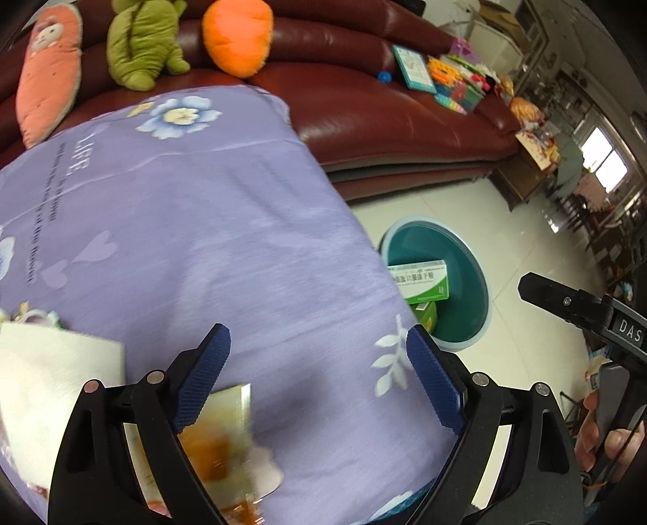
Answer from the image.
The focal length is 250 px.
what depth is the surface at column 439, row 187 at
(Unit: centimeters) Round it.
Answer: roughly 124 centimetres
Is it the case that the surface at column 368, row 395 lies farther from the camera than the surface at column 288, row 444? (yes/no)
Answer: yes
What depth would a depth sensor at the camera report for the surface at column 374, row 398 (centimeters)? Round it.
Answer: roughly 18 centimetres
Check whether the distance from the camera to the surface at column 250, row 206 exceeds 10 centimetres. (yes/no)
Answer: yes
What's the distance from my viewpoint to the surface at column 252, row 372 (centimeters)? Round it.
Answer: roughly 17 centimetres
